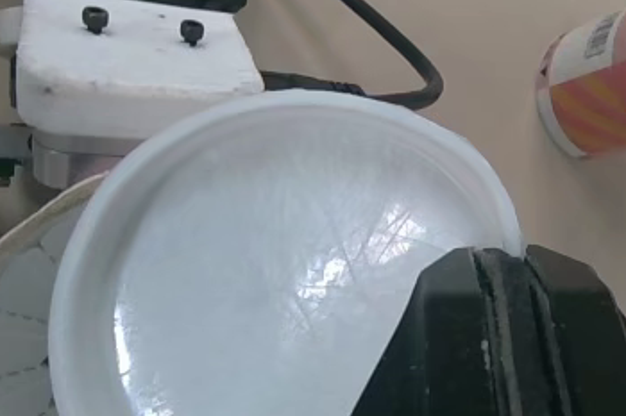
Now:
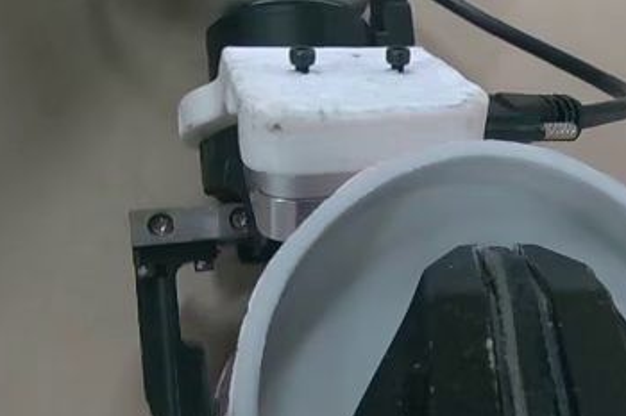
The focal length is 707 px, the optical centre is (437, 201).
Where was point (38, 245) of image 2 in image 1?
out of view
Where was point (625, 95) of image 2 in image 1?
[430, 83]
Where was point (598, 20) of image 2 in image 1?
out of view
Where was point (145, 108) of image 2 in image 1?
out of view
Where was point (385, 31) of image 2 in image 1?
out of view
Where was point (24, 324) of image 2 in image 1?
out of view
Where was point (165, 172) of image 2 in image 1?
out of view
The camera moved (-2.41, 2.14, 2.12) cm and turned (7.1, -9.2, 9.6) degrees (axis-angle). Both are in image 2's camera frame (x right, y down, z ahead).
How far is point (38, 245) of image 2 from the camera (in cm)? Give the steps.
In image 1: out of view, so can't triangulate
Depth ≈ 21.3 cm
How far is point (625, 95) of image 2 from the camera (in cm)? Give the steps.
In image 1: (430, 83)
Lens distortion: small
Without the rotation = (430, 83) rotated by (-7.1, 9.2, -9.6) degrees = (531, 164)
Shift in x = 531 - 625 = -94 px
Pixels from centre = 531 - 437 = 94 px
Depth = (focal length * move right - pixels from centre * move ahead) / shift = (707 * (-2.41) - 94 * 2.12) / (-94) = (-1703.87 - 199.28) / (-94) = -1903.15 / (-94) = 20.2 cm
